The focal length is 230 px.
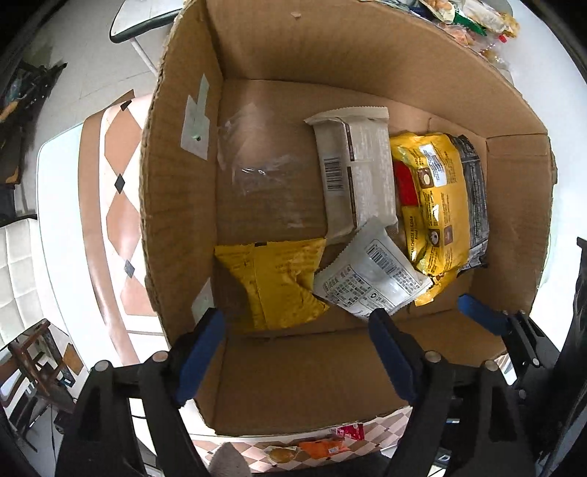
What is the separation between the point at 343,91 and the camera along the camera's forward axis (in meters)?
0.156

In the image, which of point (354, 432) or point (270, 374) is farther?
point (354, 432)

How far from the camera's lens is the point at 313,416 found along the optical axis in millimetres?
117

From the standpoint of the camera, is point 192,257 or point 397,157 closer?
point 192,257

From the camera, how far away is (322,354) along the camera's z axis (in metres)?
0.180

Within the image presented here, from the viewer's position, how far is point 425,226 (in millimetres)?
175

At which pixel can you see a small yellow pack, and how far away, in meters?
[278,286], 0.153 meters

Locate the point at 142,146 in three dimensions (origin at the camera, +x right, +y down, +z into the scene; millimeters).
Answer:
(-55, -37, 61)

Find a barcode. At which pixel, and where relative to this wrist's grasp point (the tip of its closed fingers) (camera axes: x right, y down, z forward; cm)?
(383, 259), offset (6.5, -2.7, 2.8)

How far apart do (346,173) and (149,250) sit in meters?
0.131

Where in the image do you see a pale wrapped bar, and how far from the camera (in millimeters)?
[356,172], 144 millimeters

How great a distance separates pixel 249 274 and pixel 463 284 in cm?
26.8

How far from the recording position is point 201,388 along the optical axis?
0.104 m

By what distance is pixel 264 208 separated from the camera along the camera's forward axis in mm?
173

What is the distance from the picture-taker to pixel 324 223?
183mm

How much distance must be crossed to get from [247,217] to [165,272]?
0.319 feet

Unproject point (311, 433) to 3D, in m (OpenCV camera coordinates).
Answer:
(0.025, 0.301, 0.276)

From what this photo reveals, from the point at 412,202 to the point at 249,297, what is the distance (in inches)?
6.23

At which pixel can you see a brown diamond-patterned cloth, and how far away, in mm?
[113, 205], 154 mm

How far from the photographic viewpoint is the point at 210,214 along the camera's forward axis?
0.491 feet

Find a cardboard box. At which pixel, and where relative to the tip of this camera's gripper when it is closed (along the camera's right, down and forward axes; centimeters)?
(176, 205), offset (-5.5, -5.5, -3.8)

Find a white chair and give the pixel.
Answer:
[18,278]

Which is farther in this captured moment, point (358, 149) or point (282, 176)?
point (282, 176)
